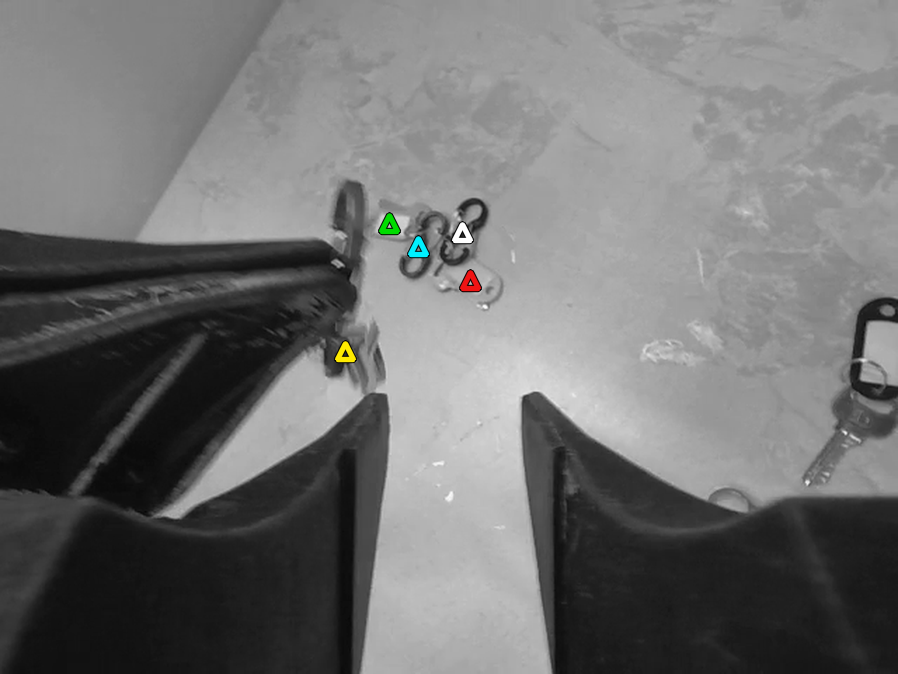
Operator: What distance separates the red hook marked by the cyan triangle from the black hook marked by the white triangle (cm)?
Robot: 3.7 cm
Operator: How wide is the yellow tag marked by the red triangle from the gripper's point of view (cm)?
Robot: 2.2 cm
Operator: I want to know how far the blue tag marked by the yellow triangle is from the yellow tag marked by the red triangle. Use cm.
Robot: 22.8 cm
